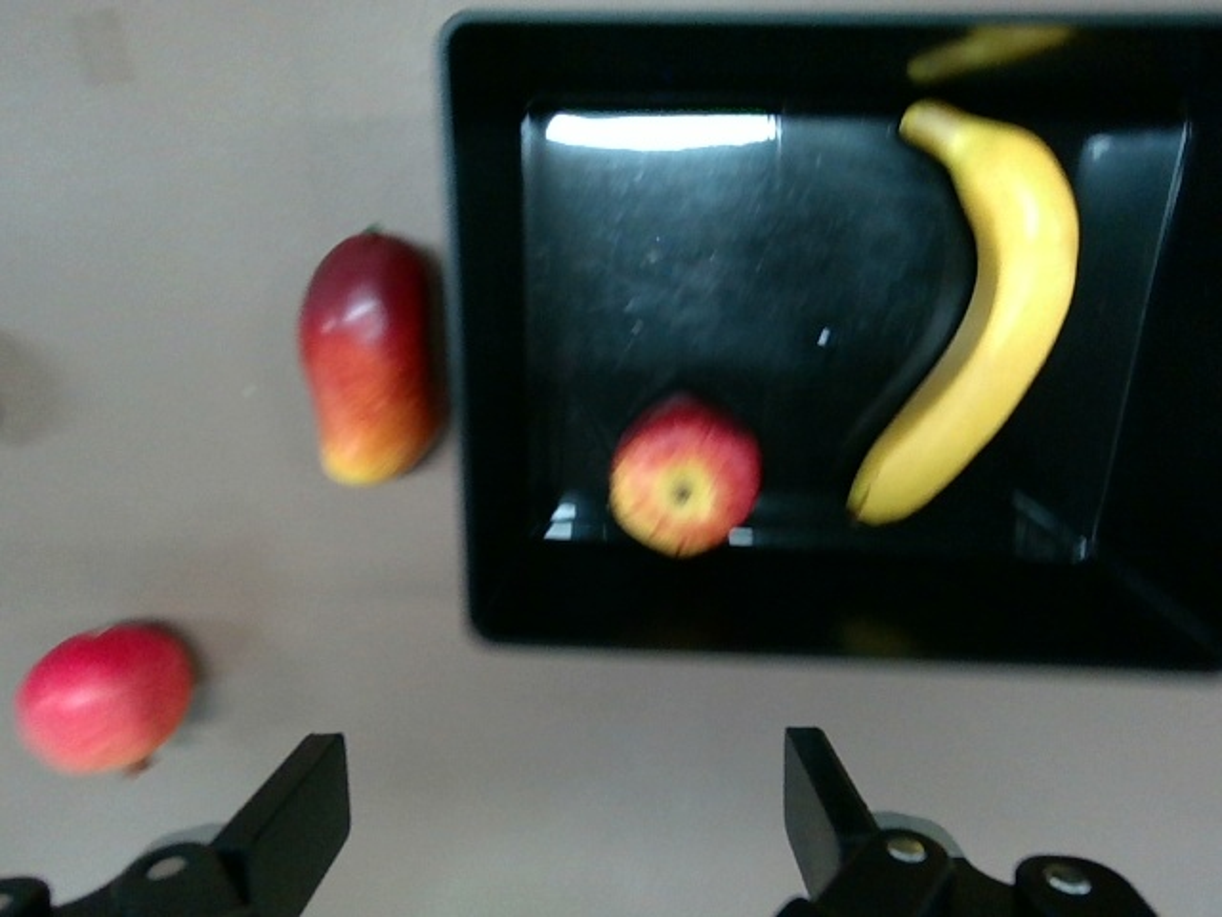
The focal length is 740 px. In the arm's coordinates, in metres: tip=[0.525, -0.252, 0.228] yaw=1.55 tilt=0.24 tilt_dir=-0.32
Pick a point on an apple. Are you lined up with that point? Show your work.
Apple: pixel (684, 463)
Spot straight below the gripper: (620, 483)
Error right in the image ≈ 0.028 m
Error up in the image ≈ 0.010 m
Image right, in the arm's axes = (cos(yaw), sin(yaw)) = (cos(1.55), sin(1.55)) = (0.021, 1.000)
Image up, in the arm's axes = (-sin(yaw), cos(yaw)) = (-1.000, 0.021)
Move = error right · image right + error up · image up = 0.028 · (0.021, 1.000) + 0.010 · (-1.000, 0.021) = (-0.009, 0.028) m
Goal = tip + move = (0.525, -0.252) + (-0.009, 0.028) = (0.516, -0.224) m
Length of the move = √((-0.009)² + 0.028²) = 0.029 m
Lined up (within 0.02 m)? 0.029 ≥ 0.02, so no
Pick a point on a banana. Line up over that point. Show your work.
Banana: pixel (1012, 186)
Spot straight below the gripper: (620, 483)
Error right in the image ≈ 0.166 m
Error up in the image ≈ 0.122 m
Image right, in the arm's axes = (cos(yaw), sin(yaw)) = (cos(1.55), sin(1.55)) = (0.021, 1.000)
Image up, in the arm's axes = (-sin(yaw), cos(yaw)) = (-1.000, 0.021)
Move = error right · image right + error up · image up = 0.166 · (0.021, 1.000) + 0.122 · (-1.000, 0.021) = (-0.119, 0.169) m
Goal = tip + move = (0.525, -0.252) + (-0.119, 0.169) = (0.406, -0.083) m
Length of the move = √((-0.119)² + 0.169²) = 0.207 m
Lined up to begin with (within 0.02 m)? 0.207 ≥ 0.02, so no
